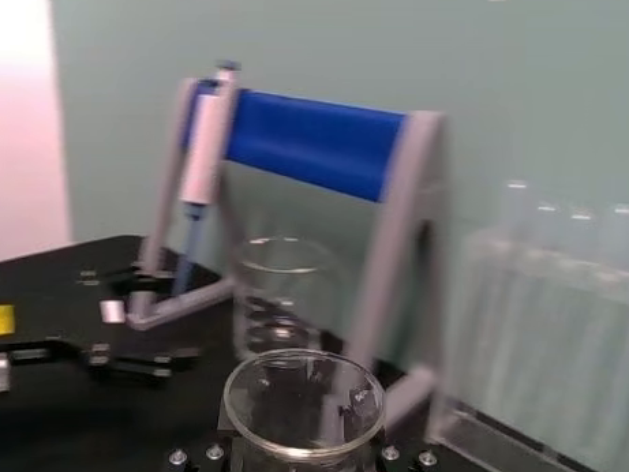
Please compute the straight-line distance between the spot at (x=375, y=457) and the spot at (x=153, y=344). Use m.
=> Approximately 0.461 meters.
Please report the distance between the lens and the spot at (x=517, y=411). Use m.
=> Approximately 0.483 meters.
Tell me if the spot at (x=47, y=138) is nearer to the camera than 0.5 meters.
=> No.
What's the difference between how far the spot at (x=153, y=344) is and how far the spot at (x=471, y=120) is from the camera? Use m.
=> Approximately 0.101 meters.
